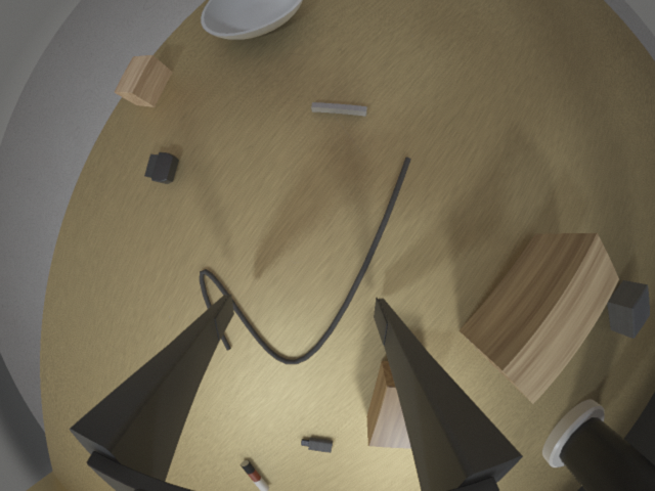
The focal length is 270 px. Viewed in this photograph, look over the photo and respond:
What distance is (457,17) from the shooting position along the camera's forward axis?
0.16 metres

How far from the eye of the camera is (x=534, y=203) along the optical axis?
16.5 centimetres

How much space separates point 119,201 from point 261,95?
16.9cm

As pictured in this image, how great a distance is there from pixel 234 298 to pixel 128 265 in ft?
0.39

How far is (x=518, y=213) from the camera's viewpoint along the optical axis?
6.59 inches

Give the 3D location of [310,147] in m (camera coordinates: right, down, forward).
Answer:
(-0.012, -0.070, 0.181)

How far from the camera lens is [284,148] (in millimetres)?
183

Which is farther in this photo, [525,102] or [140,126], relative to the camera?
[140,126]

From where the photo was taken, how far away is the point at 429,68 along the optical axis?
170 mm

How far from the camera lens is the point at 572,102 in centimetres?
15.5

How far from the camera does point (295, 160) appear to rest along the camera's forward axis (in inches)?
7.19

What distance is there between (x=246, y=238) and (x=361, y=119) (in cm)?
12.2

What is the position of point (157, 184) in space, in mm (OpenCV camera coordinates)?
(-149, -53, 195)

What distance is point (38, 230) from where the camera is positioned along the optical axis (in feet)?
3.95

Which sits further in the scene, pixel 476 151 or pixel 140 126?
pixel 140 126

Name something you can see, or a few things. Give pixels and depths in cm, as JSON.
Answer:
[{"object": "block", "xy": [386, 413], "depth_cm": 14.4}, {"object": "battery", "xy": [254, 476], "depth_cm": 18.6}, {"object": "plug", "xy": [317, 444], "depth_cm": 18.2}]

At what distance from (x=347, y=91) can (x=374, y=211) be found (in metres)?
0.10
